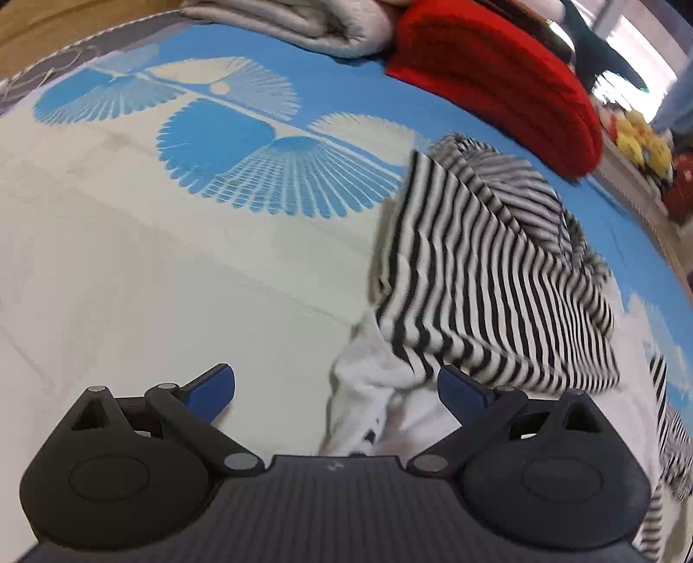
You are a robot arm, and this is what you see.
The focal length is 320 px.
(1) The surface at x=399, y=155 — depth?
a: 650 mm
b: 1076 mm
c: 393 mm
d: 1780 mm
Solution: c
(2) The red knit near x=499, y=79 vs the surface at x=63, y=267, which is nearer the lens?
a: the red knit near x=499, y=79
b: the surface at x=63, y=267
Solution: b
(3) Between the surface at x=269, y=443 and the surface at x=559, y=82, what's closest to the camera?
a: the surface at x=269, y=443
b: the surface at x=559, y=82
Solution: a
(4) Quick one: the surface at x=295, y=321 nearer the lens than the surface at x=239, y=44?
a: Yes
b: No
Solution: a
(5) Need depth of the surface at x=210, y=126 from the camera.
a: 200 mm
b: 315 mm
Solution: b
(6) Could you tell me how far apart the surface at x=63, y=267 and the surface at x=295, y=321 really are?
a: 191 mm
b: 98 mm
c: 50 mm
Solution: a
(7) How much distance lies between the red knit near x=499, y=79 and the surface at x=559, y=82, point to point?
a: 140 mm
b: 93 mm
Solution: a
